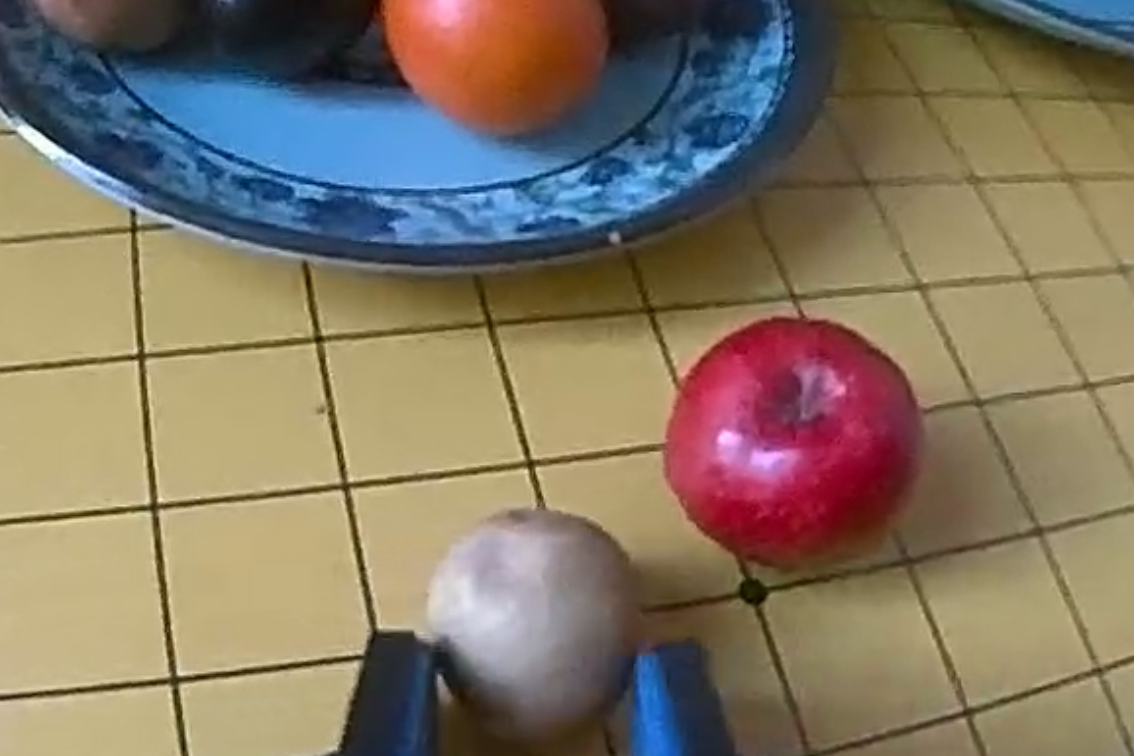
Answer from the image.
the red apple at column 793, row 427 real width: 0.029 metres
